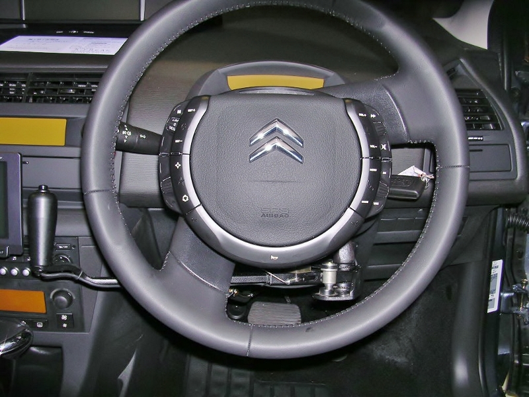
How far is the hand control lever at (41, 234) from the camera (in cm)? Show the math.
Edge pixels: (42, 184), (41, 270)
Physical size ≈ 9.8 cm
Size in pixels = √((42 - 41)² + (270 - 184)²) = 86 px
Focal length ≈ 580 px
Distance from the camera = focal length × physical size / size in pixels = 580 × 9.8 / 86 = 66.1 cm
